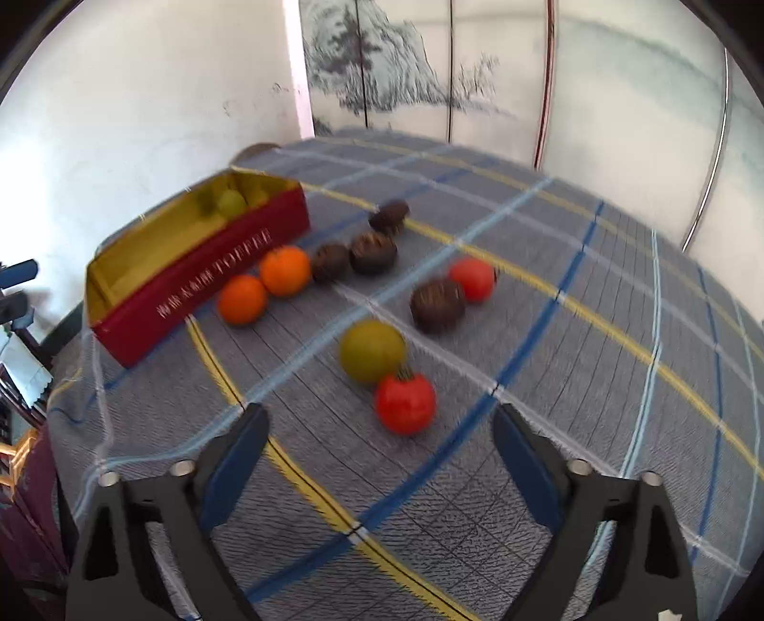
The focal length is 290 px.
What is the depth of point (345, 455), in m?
0.14
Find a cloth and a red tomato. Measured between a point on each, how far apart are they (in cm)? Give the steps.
Cloth: at (597, 335), depth ≈ 18.0 cm
Red tomato: at (404, 404), depth ≈ 12.9 cm
Offset in the image plane ≈ 15.7 cm
Depth offset = 18.0 - 12.9 = 5.1 cm
Total distance = √(offset in the image plane² + depth offset²) = √(15.7² + 5.1²) = 16.5 cm
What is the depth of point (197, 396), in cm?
16.1
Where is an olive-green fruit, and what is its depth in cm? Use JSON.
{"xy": [372, 351], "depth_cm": 14.6}
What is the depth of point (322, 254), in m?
0.21
